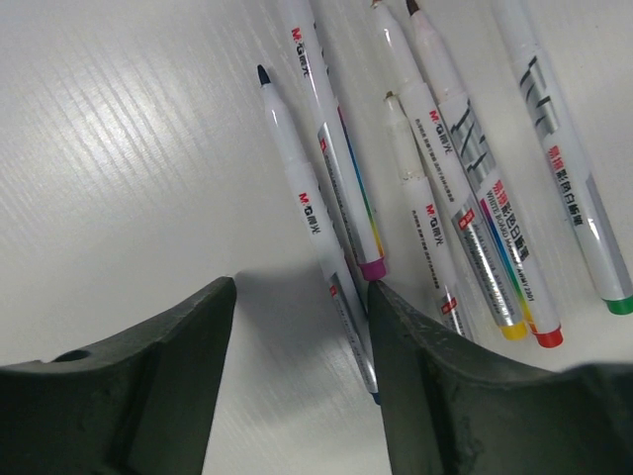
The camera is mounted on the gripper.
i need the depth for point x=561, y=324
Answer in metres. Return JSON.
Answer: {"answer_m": 0.149}
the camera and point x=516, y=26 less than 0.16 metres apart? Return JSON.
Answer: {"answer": true}
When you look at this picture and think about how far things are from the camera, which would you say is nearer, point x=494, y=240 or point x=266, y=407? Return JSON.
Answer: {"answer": "point x=494, y=240"}
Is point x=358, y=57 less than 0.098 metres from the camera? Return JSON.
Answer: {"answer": false}
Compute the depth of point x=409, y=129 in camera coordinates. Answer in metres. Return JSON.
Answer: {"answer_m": 0.132}
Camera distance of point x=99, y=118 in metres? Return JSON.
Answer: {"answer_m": 0.139}
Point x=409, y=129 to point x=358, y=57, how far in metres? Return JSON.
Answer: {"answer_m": 0.029}
